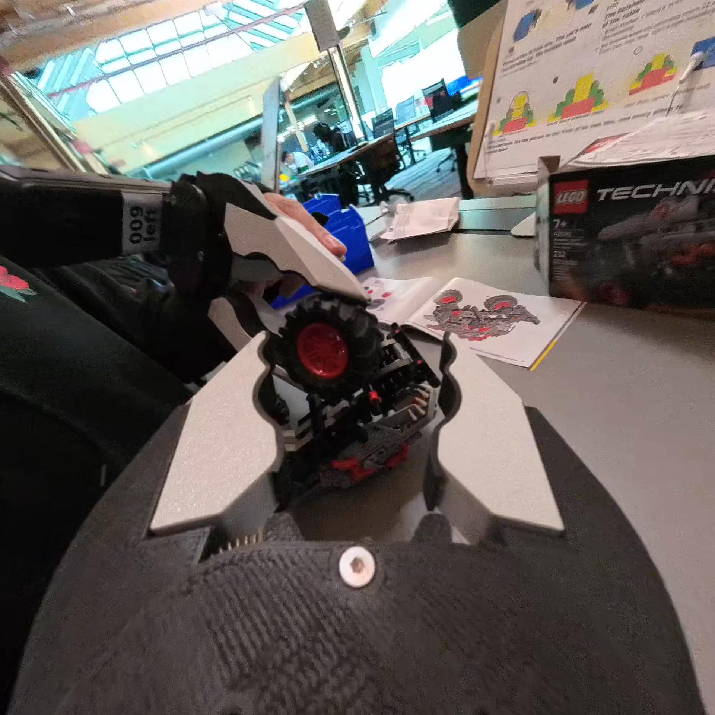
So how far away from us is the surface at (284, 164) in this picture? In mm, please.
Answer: Around 4661 mm
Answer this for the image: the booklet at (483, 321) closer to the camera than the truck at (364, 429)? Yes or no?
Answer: No
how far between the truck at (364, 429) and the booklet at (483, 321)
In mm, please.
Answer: Around 237 mm
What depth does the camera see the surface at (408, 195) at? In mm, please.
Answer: Around 3856 mm
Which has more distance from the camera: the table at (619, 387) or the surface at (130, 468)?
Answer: The table at (619, 387)
